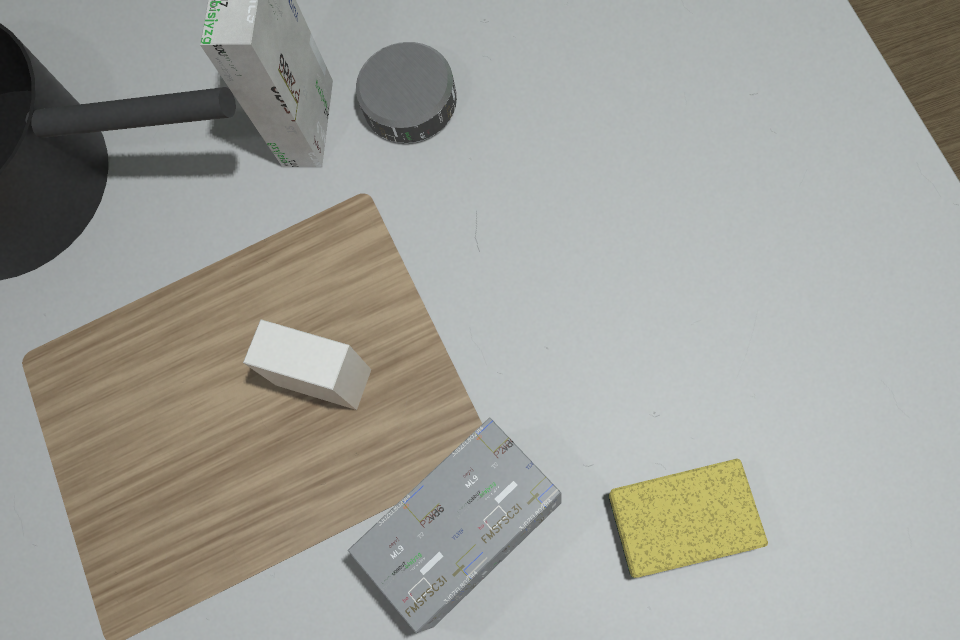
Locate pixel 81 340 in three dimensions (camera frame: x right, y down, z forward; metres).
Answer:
(-0.338, 0.017, 0.703)

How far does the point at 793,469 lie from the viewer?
61.7cm

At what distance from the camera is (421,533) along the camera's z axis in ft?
1.81

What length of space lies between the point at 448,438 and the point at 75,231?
38.1cm

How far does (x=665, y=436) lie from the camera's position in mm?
634

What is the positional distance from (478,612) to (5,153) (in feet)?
1.94

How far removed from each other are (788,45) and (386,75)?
35.2 centimetres

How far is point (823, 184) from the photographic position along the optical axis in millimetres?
683

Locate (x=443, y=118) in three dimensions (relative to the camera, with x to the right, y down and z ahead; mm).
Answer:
(-32, -174, 717)

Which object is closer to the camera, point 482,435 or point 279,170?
point 482,435

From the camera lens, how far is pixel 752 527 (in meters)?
0.58

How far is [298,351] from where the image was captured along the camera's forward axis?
0.60 metres

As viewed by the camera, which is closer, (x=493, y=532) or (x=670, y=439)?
(x=493, y=532)

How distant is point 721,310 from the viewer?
65.9 cm

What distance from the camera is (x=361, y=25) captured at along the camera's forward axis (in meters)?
0.78

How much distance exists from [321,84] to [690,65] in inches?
12.77

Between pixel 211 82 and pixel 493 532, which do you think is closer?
pixel 493 532
